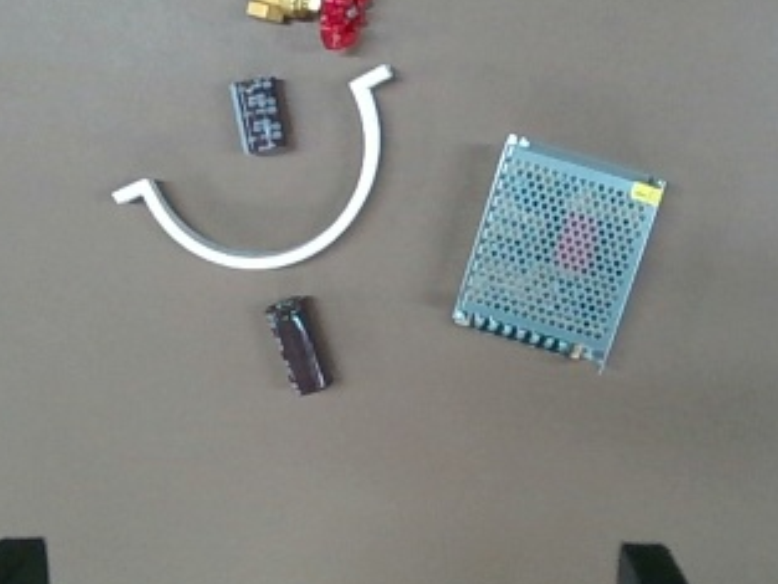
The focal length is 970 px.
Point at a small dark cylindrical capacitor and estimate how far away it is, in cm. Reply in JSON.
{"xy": [297, 346], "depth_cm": 64.0}
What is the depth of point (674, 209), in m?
0.635
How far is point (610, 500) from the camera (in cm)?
66.6
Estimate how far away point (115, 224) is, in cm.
65.7
